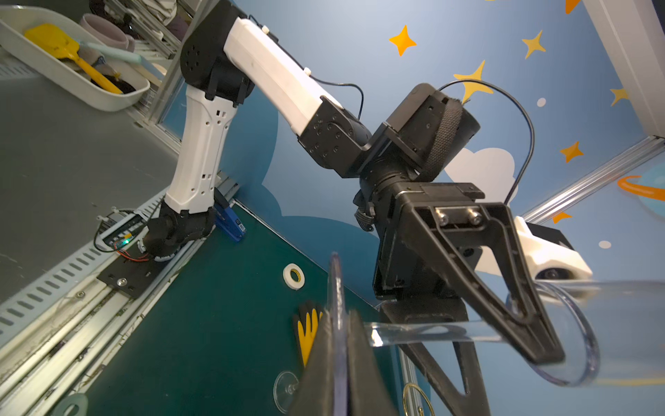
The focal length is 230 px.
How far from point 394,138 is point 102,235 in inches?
21.55

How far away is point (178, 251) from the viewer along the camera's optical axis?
20.52 inches

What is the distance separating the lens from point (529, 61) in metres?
0.568

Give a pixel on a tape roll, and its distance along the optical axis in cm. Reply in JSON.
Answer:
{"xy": [294, 276], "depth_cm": 73.7}

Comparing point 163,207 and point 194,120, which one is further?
point 163,207

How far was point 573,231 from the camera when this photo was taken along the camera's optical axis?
25.77 inches

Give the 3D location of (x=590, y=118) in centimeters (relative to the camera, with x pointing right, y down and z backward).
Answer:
(67.7, -18.4, -61.1)

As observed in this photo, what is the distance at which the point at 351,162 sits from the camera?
0.250 m

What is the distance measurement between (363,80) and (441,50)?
19.7cm

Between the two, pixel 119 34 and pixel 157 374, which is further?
pixel 119 34

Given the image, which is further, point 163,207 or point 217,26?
point 163,207

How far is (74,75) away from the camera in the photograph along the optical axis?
0.529 metres

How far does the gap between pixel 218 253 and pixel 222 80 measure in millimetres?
411

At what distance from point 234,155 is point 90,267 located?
415mm

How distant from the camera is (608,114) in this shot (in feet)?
1.979

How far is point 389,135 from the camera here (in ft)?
0.736

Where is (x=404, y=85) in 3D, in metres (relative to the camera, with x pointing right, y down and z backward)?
(0.187, -0.264, -0.611)

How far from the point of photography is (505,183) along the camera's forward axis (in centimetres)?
70.2
